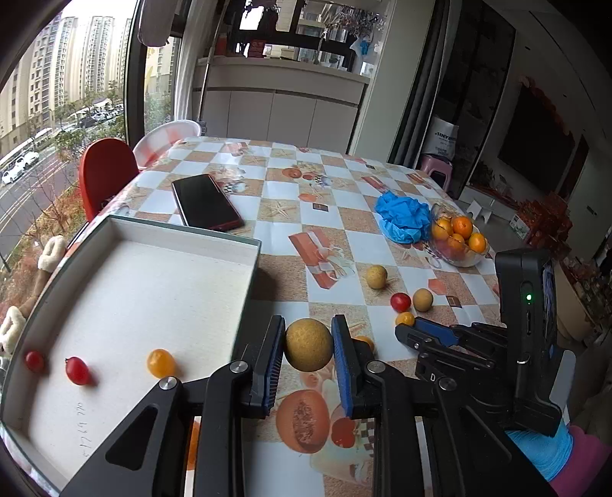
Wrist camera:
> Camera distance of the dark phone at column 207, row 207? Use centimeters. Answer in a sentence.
Looking through the camera, the dark phone at column 207, row 207 is about 30.2 cm away.
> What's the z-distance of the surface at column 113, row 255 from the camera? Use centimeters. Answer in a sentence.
The distance between the lens and the surface at column 113, row 255 is 21.0 cm.
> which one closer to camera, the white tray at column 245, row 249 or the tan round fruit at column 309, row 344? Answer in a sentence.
Of the two, the white tray at column 245, row 249 and the tan round fruit at column 309, row 344, the one nearest the camera is the tan round fruit.
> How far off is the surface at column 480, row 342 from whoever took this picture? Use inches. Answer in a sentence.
Seen from the camera, the surface at column 480, row 342 lies at a depth of 6.3 in.
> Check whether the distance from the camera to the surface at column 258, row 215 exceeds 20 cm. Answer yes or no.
yes
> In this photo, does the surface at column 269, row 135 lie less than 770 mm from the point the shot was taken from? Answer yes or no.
no
